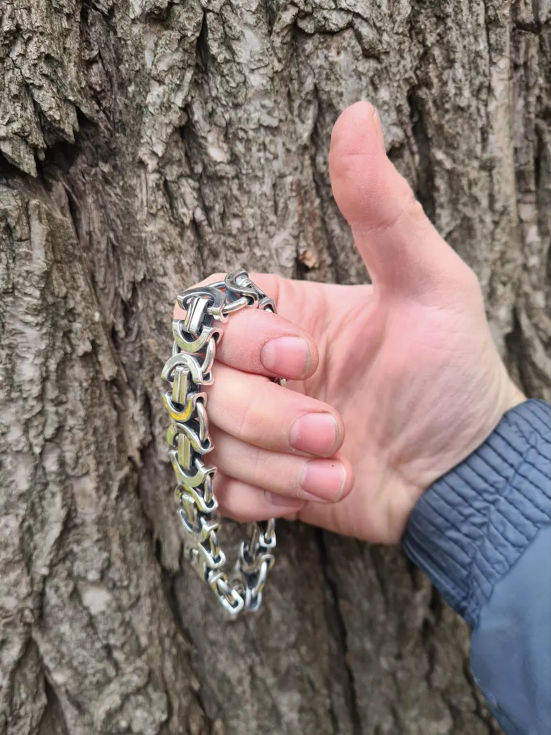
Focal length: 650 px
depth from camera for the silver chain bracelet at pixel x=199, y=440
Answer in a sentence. From the lens, the silver chain bracelet at pixel x=199, y=440 is about 7.8 inches away.
